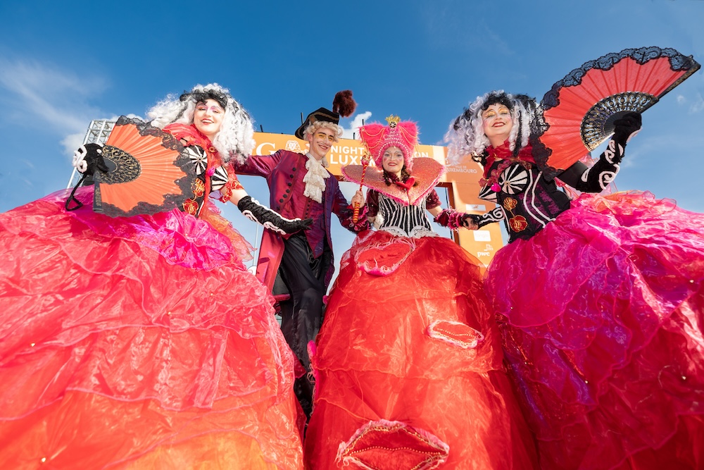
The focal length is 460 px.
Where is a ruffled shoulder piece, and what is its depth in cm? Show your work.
Location: (396, 192)
Endpoints: (345, 179), (439, 180)
Size in the image = sqrt((439 - 345)^2 + (180 - 179)^2) = 94 px
Physical size ≈ 50.7 cm
Depth = focal length * physical size / size in the image = 460 * 50.7 / 94 = 248.1 cm
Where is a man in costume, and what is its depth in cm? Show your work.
Location: (303, 248)
Endpoints: (303, 409), (311, 113)
Size in the image = sqrt((311 - 303)^2 + (409 - 113)^2) = 296 px
Physical size ≈ 159.5 cm
Depth = focal length * physical size / size in the image = 460 * 159.5 / 296 = 247.9 cm
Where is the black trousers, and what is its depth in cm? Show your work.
Location: (303, 304)
Endpoints: (303, 235), (305, 413)
Size in the image = sqrt((305 - 303)^2 + (413 - 235)^2) = 178 px
Physical size ≈ 87.5 cm
Depth = focal length * physical size / size in the image = 460 * 87.5 / 178 = 226.1 cm
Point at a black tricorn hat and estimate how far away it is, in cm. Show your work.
Location: (329, 115)
Endpoints: (293, 133), (353, 99)
Size in the image = sqrt((353 - 293)^2 + (133 - 99)^2) = 69 px
Physical size ≈ 41.2 cm
Depth = focal length * physical size / size in the image = 460 * 41.2 / 69 = 274.7 cm
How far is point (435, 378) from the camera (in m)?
1.533
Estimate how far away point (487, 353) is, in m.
1.656
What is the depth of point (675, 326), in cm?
130.7
